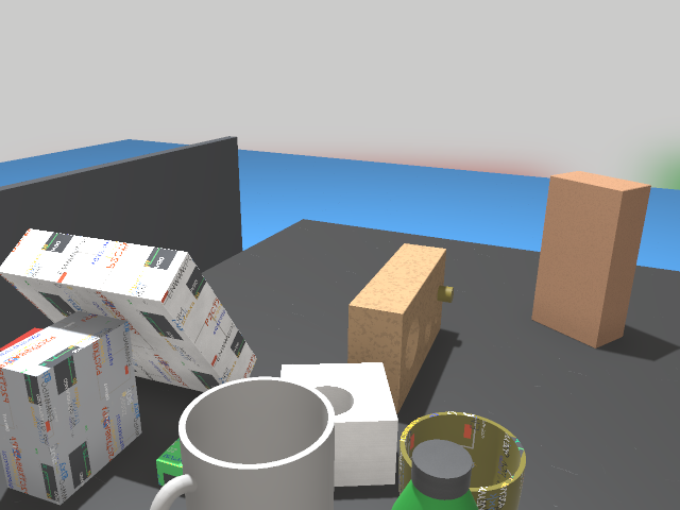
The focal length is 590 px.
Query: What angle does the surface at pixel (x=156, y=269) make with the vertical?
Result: roughly 55 degrees
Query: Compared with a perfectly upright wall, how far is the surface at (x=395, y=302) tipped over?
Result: roughly 90 degrees
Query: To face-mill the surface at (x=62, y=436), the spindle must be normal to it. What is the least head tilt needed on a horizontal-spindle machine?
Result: roughly 0 degrees
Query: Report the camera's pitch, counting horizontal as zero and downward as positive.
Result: roughly 19 degrees
